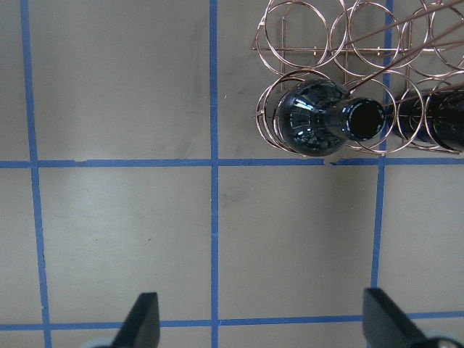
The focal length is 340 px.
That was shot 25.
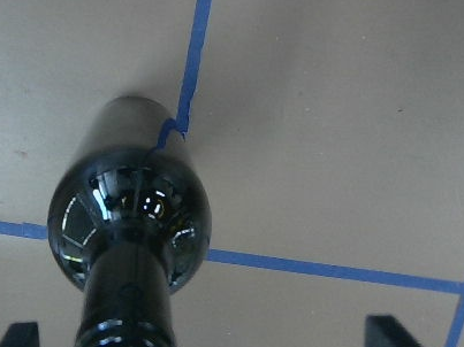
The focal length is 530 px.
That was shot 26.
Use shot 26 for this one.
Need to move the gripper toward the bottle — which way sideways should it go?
left
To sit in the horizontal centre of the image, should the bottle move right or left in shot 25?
left
